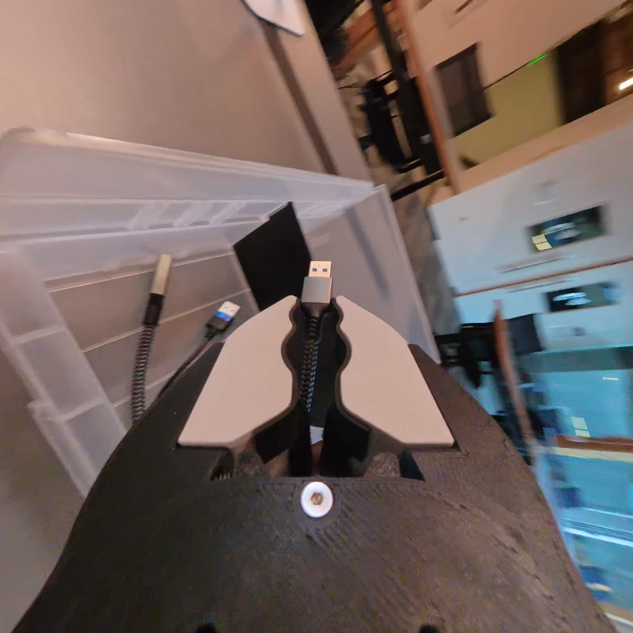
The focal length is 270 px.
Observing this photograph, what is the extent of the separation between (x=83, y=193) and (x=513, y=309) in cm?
555.2

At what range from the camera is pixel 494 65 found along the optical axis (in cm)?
431.0

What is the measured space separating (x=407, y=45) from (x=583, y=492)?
6.317 m

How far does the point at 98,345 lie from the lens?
14.8 cm

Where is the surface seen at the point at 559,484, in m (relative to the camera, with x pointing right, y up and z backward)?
(3.504, -2.417, -3.822)

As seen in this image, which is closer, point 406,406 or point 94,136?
point 406,406

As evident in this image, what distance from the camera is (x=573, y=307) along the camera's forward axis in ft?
13.456

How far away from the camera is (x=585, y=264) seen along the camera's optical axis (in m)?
3.765

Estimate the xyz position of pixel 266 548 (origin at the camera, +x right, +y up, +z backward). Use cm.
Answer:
(-0.8, -3.8, -4.4)

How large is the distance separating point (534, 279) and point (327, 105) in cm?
497.9

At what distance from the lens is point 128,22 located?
197 millimetres

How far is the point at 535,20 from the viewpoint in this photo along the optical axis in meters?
3.932

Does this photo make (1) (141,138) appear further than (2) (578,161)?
No

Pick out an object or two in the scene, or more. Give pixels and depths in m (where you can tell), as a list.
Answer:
- braided usb cable (310, 356)
- clear plastic bin (164, 178)
- black block (274, 260): 0.211 m

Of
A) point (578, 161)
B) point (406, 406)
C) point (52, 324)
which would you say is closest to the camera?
point (406, 406)

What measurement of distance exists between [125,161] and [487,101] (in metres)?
2.490

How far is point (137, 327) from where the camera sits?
166 millimetres

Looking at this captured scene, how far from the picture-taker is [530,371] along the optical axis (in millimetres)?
4448
